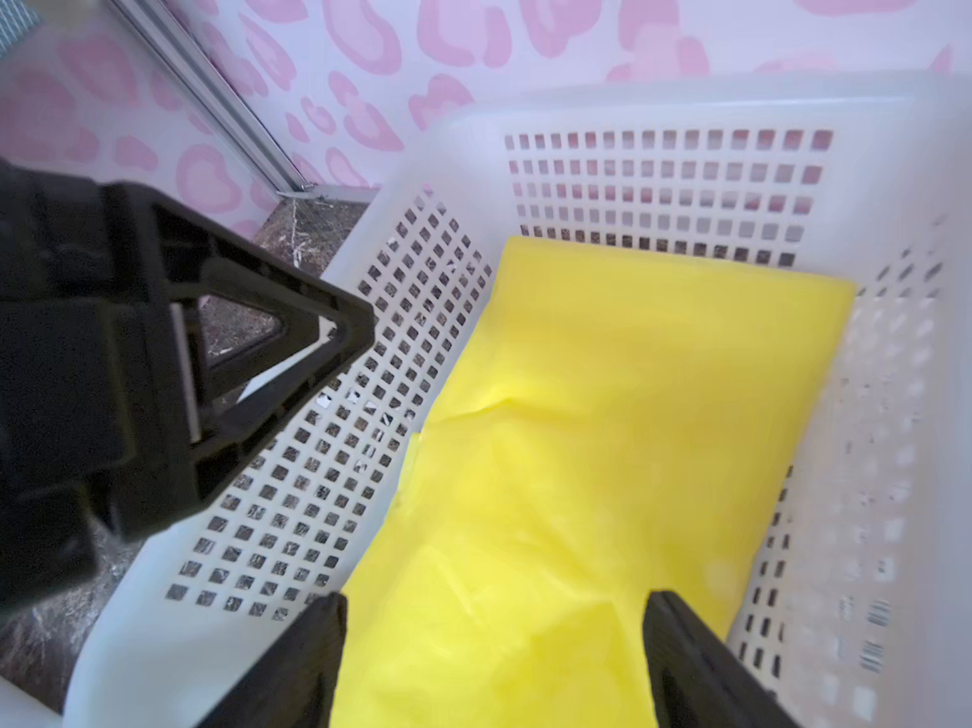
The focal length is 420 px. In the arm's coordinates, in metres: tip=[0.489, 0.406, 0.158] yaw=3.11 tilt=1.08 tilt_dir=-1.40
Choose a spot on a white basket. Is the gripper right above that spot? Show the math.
White basket: pixel (862, 177)
Where the gripper would land: (571, 645)
Gap right in the image ≈ 0.148 m
Gap up in the image ≈ 0.156 m
Image right, in the arm's axes = (cos(yaw), sin(yaw)) = (cos(3.11), sin(3.11)) = (-1.000, 0.032)
Image up, in the arm's axes = (-sin(yaw), cos(yaw)) = (-0.032, -1.000)
Move = gap right · image right + gap up · image up = 0.148 · (-1.000, 0.032) + 0.156 · (-0.032, -1.000) = (-0.153, -0.151) m
Target = tip + move = (0.489, 0.406) + (-0.153, -0.151) = (0.336, 0.255) m
Length of the move = √((-0.153)² + (-0.151)²) = 0.215 m
Lined up (within 0.02 m)? 0.215 ≥ 0.02, so no
